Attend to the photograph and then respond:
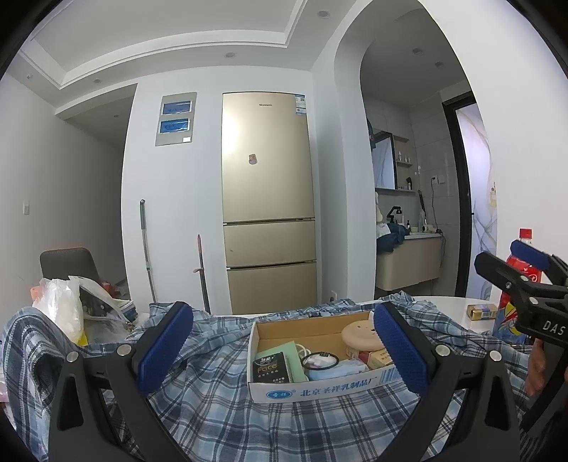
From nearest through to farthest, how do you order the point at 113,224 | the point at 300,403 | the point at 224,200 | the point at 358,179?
the point at 300,403
the point at 224,200
the point at 358,179
the point at 113,224

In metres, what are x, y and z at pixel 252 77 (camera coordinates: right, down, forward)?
(-0.294, -1.491, 1.590)

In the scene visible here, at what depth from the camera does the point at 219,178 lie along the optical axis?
5.306ft

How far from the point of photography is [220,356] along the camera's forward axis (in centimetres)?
32.9

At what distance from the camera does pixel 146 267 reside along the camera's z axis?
1525mm

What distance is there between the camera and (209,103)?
1.54 metres

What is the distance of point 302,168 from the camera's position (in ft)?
4.04

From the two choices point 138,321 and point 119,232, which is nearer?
point 138,321

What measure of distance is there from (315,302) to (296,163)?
843 millimetres

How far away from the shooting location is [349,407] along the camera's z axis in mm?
207

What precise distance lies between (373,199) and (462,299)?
1076 millimetres

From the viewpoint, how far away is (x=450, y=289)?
1680 mm

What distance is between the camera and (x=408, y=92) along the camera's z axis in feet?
5.44

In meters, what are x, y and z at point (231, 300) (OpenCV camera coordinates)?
(-0.303, 0.350, 1.201)

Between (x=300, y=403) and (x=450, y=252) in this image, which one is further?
(x=450, y=252)

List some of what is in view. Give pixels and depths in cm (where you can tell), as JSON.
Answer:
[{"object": "blue plaid shirt", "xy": [220, 401], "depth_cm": 22.2}, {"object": "dark chair", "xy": [67, 263]}, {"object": "white plastic bag", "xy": [61, 309]}, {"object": "small yellow box", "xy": [480, 312]}, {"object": "gold fridge", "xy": [268, 198], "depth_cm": 120.3}]

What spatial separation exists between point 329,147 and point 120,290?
3144 millimetres

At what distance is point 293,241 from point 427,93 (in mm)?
2199
